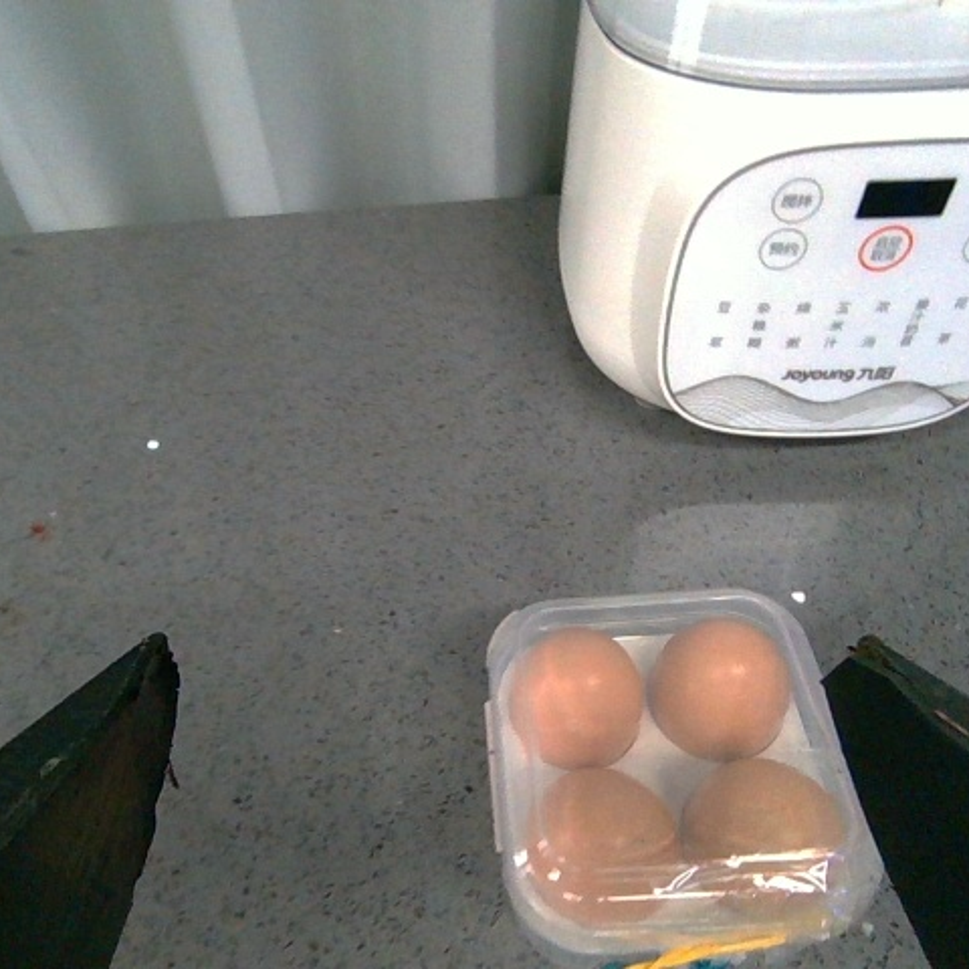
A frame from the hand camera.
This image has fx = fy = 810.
How far is the egg at (719, 677) laterally from where the fingertips are? Roughly is fine.
right 3 in

tcp to the egg at (719, 677) along the approach axis, how far
Roughly is fine.
4 in

For the tool to point directly at the egg at (719, 677), does it move up or down in the camera picture?
down

